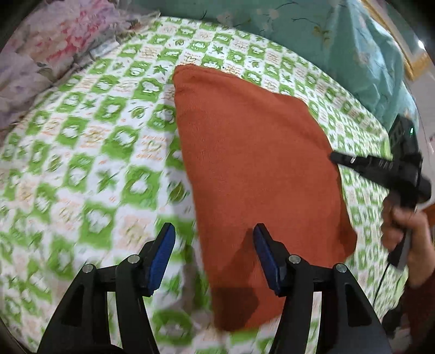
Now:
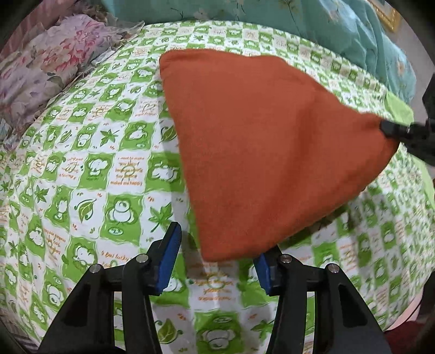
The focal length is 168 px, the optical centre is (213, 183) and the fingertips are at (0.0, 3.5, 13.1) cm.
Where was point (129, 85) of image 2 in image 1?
[131, 103]
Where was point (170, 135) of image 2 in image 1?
[177, 195]
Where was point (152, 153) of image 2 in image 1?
[158, 216]
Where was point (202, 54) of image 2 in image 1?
[221, 80]
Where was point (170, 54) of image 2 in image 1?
[187, 71]
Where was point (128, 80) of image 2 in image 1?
[130, 94]
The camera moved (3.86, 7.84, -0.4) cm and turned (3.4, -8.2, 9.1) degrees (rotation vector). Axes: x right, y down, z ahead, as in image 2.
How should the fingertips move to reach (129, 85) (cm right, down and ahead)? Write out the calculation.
Same point in image 1: (131, 103)
Lens distortion: too large to triangulate
Depth by eye ≈ 21.2 cm
Right of the camera ≈ -13.6 cm
Down from the camera ≈ -15.7 cm
From the fingertips = (right, down, depth) − fingertips = (-13.6, -15.7, 21.2) − (0.0, 3.5, 13.1) = (-13.6, -19.2, 8.1) cm
Is that point where the fingertips would close? no
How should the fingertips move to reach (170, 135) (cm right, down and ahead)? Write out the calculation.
Same point in image 1: (177, 195)
Lens distortion: small
Without the rotation = (177, 195) rotated by (-3.4, 8.2, -9.1) degrees = (204, 208)
Disparity in y = 208 − 135 = 73 px
Pixels from centre = 208 − 183 = 25 px
Depth = (focal length × move down − pixels from centre × move ahead) ÷ disparity = (168 × 7.84 − 25 × (-0.4)) ÷ 73 = (1317.12 − (-10)) ÷ 73 = 1327.12 ÷ 73 = 18.2 cm
Right of the camera ≈ -5.0 cm
Down from the camera ≈ -5.5 cm
From the fingertips = (right, down, depth) − fingertips = (-5.0, -5.5, 18.2) − (0.0, 3.5, 13.1) = (-5.0, -9.0, 5.1) cm
Is that point where the fingertips would close? no
